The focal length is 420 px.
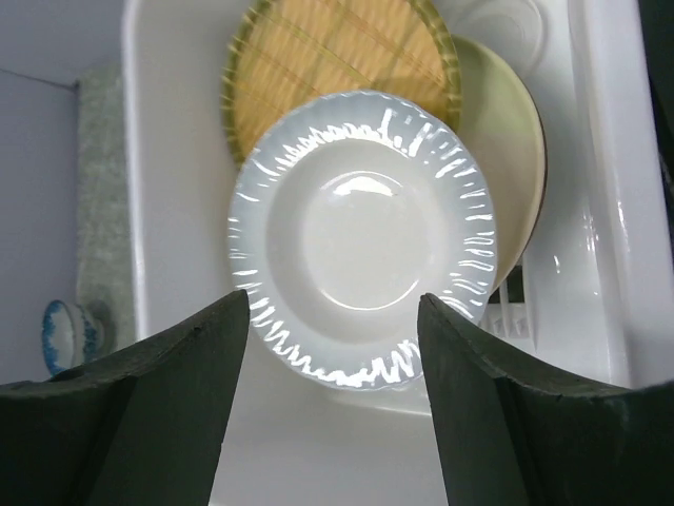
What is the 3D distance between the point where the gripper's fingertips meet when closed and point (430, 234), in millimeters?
96

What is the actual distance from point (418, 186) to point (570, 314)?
13.3 cm

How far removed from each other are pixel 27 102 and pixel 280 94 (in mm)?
630

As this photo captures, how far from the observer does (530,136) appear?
239mm

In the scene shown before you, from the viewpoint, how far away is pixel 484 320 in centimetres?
29.0

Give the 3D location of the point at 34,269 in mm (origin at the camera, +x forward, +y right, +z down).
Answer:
(679, -516, 30)

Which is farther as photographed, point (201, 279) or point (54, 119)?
point (54, 119)

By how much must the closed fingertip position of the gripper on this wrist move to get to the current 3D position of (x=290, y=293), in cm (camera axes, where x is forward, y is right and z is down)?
(13.8, -3.3, 1.1)

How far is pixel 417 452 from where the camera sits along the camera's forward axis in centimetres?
26.5

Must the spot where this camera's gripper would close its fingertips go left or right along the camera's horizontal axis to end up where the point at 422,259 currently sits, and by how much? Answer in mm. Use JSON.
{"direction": "right", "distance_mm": 48}

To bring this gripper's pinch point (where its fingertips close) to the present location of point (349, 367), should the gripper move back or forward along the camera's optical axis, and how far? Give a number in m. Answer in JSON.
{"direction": "forward", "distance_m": 0.094}

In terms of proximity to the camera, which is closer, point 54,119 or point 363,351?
point 363,351

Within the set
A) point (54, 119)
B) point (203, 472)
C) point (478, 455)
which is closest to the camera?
point (478, 455)

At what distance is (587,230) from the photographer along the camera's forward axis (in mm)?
256

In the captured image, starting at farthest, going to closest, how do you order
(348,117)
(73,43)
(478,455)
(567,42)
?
(73,43), (567,42), (348,117), (478,455)

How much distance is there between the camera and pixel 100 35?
57.2 centimetres

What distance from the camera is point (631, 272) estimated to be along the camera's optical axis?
0.420 feet

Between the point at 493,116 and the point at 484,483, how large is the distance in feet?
0.737

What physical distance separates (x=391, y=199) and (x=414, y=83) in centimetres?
7.5

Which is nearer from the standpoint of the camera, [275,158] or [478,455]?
[478,455]

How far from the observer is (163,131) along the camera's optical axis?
0.284 metres

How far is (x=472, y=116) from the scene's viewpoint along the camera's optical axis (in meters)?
0.255

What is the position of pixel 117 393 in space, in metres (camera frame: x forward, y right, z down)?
(0.066, -0.037, 0.023)

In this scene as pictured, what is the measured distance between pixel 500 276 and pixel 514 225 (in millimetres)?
31

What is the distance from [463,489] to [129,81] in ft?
0.996

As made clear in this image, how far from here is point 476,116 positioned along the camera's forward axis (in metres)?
0.255

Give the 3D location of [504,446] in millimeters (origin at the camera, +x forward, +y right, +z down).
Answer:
(65, 25, 31)
